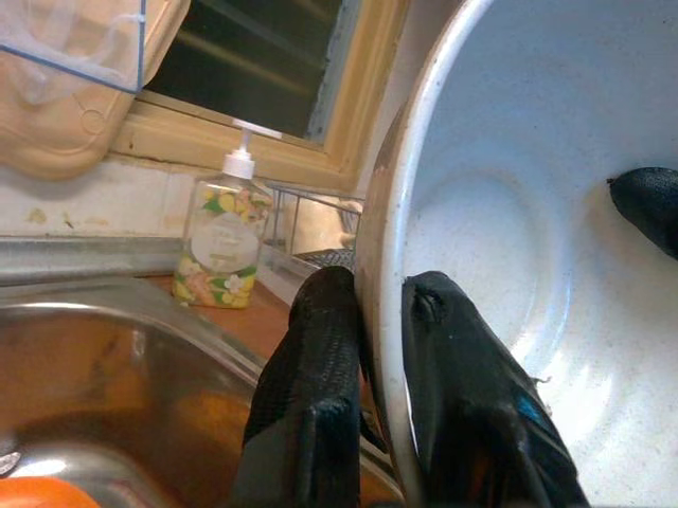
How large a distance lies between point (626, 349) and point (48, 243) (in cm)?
44.7

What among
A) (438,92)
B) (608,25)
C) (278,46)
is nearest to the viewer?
(438,92)

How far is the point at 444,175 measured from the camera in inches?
4.62

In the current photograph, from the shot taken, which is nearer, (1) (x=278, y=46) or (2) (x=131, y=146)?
(2) (x=131, y=146)

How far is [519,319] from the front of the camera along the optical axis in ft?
0.48

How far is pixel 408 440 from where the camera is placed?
6.6cm

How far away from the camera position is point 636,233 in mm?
151

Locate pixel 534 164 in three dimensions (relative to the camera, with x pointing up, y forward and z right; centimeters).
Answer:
(2.9, 13.5, 6.1)

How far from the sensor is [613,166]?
14.3cm

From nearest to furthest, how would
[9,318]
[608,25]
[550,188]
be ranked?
[608,25] < [550,188] < [9,318]

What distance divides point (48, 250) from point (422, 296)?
1.383ft

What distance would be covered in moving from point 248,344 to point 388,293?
334 millimetres

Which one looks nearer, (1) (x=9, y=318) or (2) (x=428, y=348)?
(2) (x=428, y=348)

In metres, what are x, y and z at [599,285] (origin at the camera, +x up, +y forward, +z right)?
(-0.010, 0.154, 0.093)

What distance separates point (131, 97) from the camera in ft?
1.34

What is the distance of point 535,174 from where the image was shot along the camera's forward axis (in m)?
0.14

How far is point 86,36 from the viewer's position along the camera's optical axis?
340 mm

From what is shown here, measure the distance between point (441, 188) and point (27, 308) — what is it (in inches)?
13.40

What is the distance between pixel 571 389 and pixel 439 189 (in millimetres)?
90

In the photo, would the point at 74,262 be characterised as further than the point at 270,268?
No

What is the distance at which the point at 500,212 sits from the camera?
0.446ft

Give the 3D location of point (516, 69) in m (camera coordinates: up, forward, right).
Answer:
(0.048, 0.108, 0.044)

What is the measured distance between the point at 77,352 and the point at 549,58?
0.38 m
